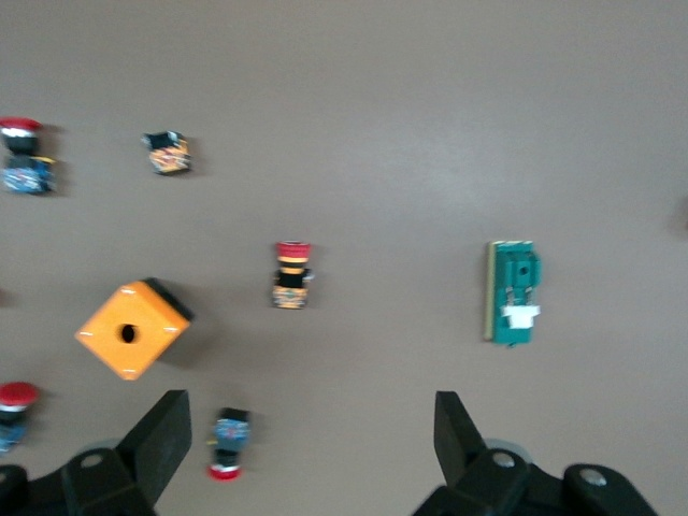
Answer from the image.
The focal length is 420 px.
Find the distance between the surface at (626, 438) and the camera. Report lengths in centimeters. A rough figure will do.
54 centimeters
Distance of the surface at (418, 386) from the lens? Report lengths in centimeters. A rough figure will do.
52 centimeters
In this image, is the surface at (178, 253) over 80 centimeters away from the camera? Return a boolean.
False
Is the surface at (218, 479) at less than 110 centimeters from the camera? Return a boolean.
True
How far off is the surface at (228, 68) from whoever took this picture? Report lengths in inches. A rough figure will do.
18 inches
